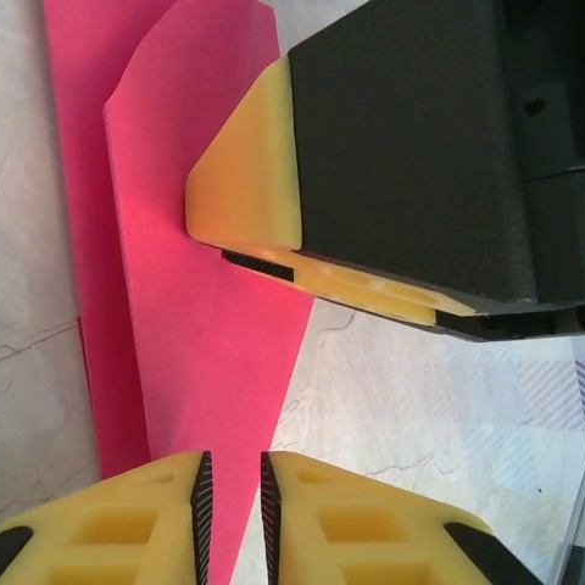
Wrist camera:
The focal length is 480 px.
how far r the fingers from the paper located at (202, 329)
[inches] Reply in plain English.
The straight-line distance between the gripper tips and the paper located at (202, 329) is 1.6in.
